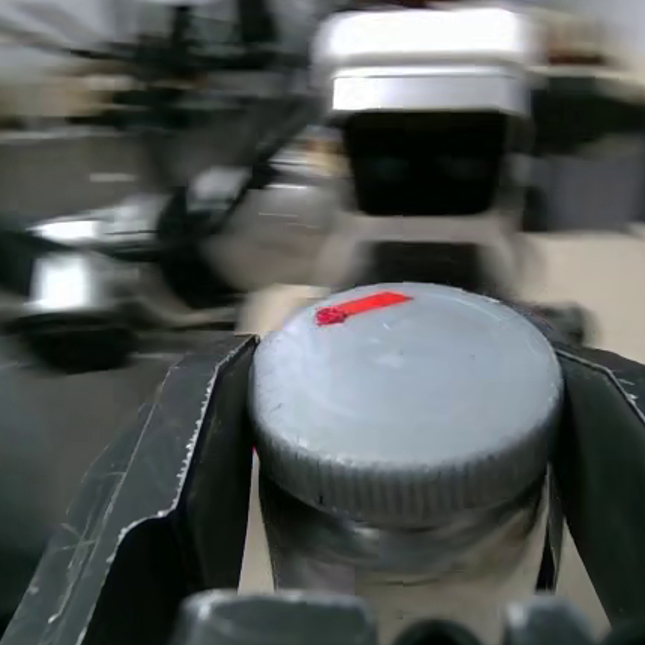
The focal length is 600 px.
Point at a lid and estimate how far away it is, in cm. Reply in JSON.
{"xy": [406, 397], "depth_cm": 8.1}
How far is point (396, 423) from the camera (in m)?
0.077
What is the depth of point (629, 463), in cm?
7.0
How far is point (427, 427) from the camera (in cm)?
7.6
